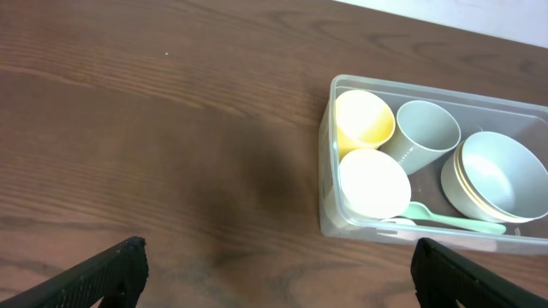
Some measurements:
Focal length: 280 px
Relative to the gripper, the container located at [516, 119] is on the right.
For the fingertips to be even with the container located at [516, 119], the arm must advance 0.29 metres.
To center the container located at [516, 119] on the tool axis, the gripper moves 0.33 metres right and 0.05 metres down.
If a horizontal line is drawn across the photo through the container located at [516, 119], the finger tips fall below it.
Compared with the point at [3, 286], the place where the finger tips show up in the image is higher.
